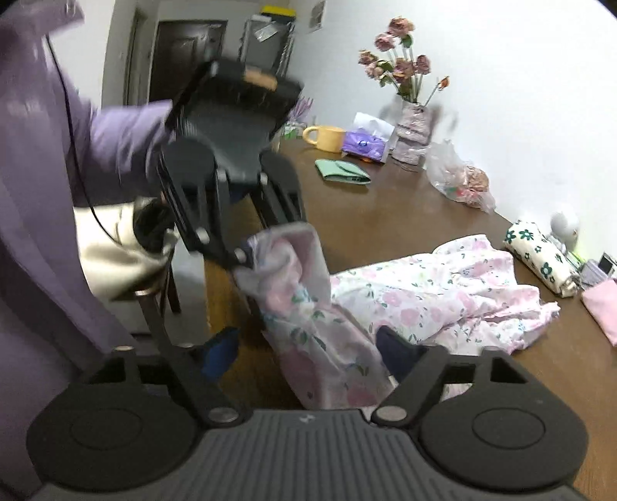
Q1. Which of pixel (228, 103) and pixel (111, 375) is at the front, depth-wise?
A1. pixel (111, 375)

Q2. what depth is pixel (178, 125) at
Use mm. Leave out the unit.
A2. 185

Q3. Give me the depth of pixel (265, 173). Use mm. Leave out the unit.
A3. 207

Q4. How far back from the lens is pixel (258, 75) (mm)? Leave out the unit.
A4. 172

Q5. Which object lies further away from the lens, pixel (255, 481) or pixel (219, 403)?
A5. pixel (219, 403)

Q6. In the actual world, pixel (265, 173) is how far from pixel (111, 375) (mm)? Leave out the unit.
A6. 176

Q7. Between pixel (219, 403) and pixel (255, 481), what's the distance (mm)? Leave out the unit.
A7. 25

